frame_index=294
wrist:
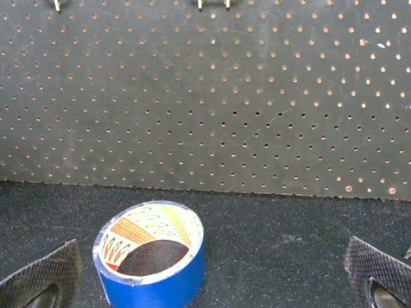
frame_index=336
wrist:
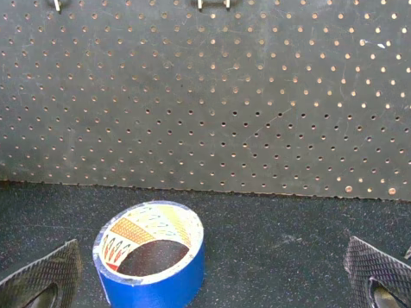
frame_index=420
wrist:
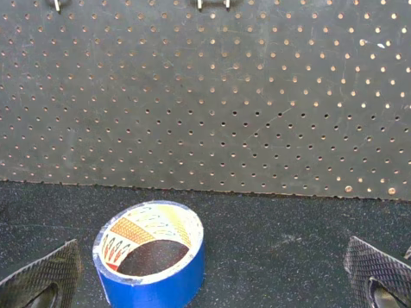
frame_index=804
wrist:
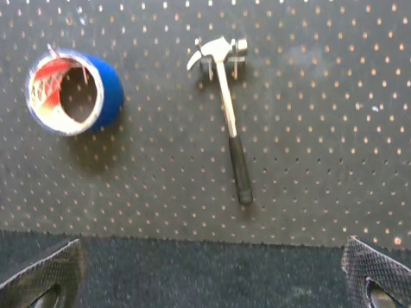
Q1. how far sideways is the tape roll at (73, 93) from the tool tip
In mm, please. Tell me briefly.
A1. Just about 179 mm left.

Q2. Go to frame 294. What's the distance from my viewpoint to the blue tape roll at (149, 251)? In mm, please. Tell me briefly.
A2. 284 mm from the camera.

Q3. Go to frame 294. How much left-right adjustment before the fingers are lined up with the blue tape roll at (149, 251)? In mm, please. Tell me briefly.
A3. Should be 68 mm left.

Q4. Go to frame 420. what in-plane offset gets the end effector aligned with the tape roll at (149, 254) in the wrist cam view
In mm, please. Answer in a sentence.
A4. Jog 67 mm left and 145 mm down.

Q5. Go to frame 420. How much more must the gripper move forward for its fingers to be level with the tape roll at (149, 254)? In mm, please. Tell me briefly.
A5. 125 mm forward.

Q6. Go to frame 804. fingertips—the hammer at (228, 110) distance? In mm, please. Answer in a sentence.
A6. Distance is 240 mm.

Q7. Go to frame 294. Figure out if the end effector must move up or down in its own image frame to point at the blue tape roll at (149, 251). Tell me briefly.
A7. Needs to go down.

